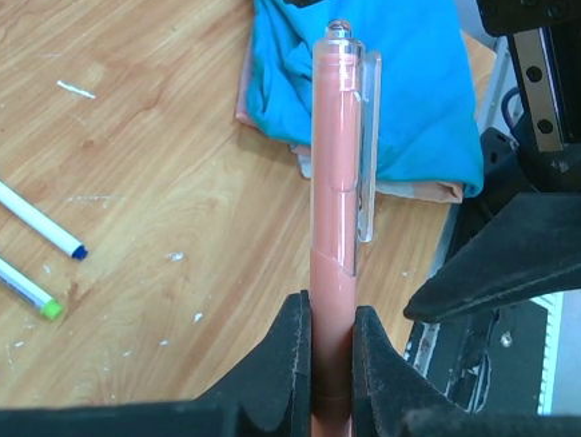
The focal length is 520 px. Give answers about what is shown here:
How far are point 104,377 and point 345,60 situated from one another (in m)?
0.24

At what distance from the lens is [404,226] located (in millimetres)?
426

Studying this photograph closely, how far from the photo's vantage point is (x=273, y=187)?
0.40 meters

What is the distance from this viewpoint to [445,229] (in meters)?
0.44

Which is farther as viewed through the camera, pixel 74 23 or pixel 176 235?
pixel 74 23

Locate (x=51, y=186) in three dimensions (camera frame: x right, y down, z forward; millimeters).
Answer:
(-149, -20, 341)

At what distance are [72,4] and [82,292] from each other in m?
0.24

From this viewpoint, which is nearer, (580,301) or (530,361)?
(530,361)

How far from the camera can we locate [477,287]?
0.492 ft

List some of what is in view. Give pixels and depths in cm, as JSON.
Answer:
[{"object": "long pink pen", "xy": [331, 161], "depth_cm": 11.5}]

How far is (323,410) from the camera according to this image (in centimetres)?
8.5

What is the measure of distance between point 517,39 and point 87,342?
26.2cm

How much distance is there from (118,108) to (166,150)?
1.81 inches

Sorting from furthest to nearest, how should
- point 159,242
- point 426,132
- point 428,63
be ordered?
point 428,63, point 426,132, point 159,242

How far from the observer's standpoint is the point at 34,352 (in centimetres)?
28.7

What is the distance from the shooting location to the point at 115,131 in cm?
37.8

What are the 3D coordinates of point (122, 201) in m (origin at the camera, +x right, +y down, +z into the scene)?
(-0.109, -0.011, 0.352)

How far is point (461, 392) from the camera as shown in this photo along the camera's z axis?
361 millimetres
